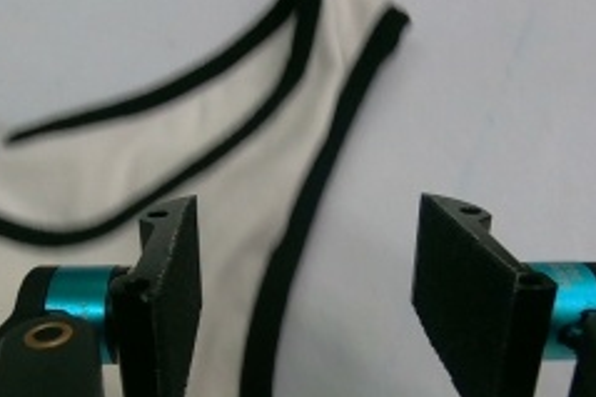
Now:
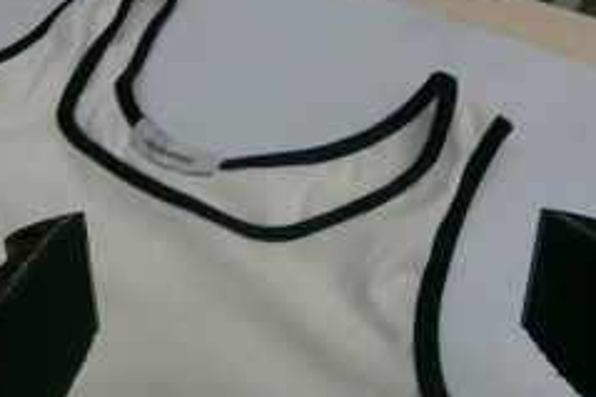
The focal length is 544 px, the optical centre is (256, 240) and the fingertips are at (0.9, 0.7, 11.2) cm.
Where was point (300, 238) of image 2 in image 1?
[113, 230]
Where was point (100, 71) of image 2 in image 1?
out of view
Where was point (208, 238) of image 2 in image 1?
out of view
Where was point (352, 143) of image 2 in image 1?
[195, 79]
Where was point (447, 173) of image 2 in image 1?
[316, 99]
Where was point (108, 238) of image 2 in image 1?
out of view
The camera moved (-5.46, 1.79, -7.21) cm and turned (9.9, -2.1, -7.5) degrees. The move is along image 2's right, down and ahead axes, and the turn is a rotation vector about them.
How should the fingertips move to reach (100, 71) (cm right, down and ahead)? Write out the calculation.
Match in image 1: out of view, so can't triangulate
Depth by eye ≈ 31.9 cm
Right of the camera = (x − centre x) × depth ÷ focal length = (100 − 256) × 31.9 ÷ 544 = -9.1 cm
Down from the camera = (y − centre y) × depth ÷ focal length = (71 − 240) × 31.9 ÷ 544 = -9.9 cm
From the fingertips = (right, down, depth) − fingertips = (-9.1, -9.9, 31.9) − (0.9, 0.7, 11.2) = (-10.0, -10.6, 20.7) cm
Between the fingers? no
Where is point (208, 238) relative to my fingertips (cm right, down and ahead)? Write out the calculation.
Match in image 1: out of view, so can't triangulate
Depth by eye ≈ 24.2 cm
Right of the camera = (x − centre x) × depth ÷ focal length = (208 − 256) × 24.2 ÷ 544 = -2.1 cm
Down from the camera = (y − centre y) × depth ÷ focal length = (238 − 240) × 24.2 ÷ 544 = -0.1 cm
From the fingertips = (right, down, depth) − fingertips = (-2.1, -0.1, 24.2) − (0.9, 0.7, 11.2) = (-3.0, -0.8, 13.0) cm
Between the fingers? no
